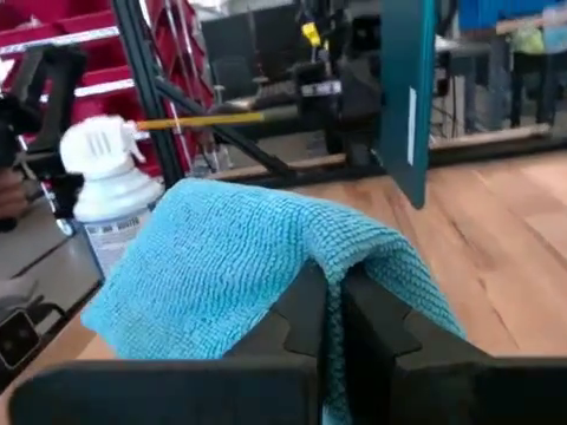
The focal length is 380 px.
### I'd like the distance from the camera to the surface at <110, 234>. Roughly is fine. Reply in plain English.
The surface at <110, 234> sits 27 cm from the camera.

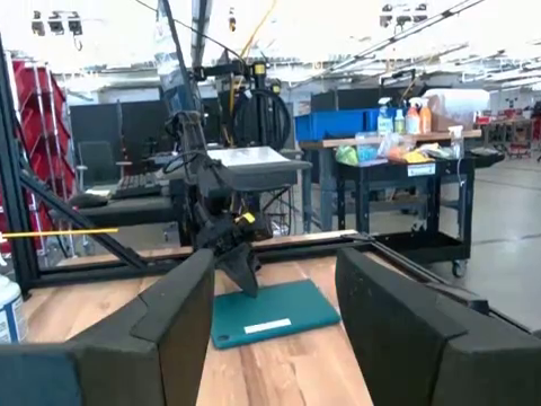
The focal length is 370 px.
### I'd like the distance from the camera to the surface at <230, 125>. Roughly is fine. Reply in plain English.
The surface at <230, 125> sits 161 cm from the camera.

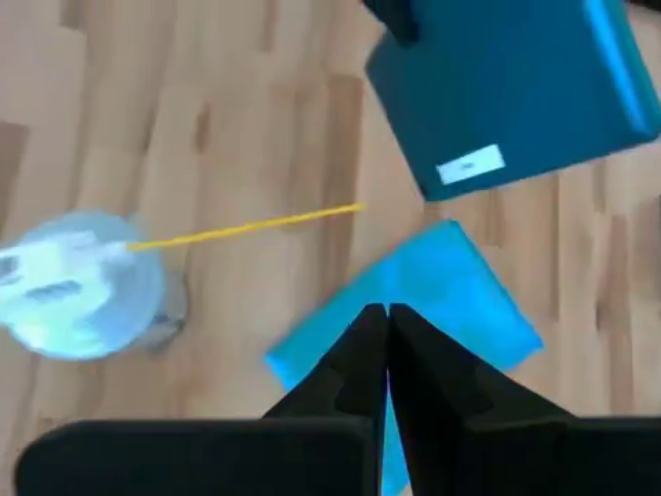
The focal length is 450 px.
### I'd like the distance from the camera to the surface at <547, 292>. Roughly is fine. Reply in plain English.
The surface at <547, 292> sits 45 cm from the camera.

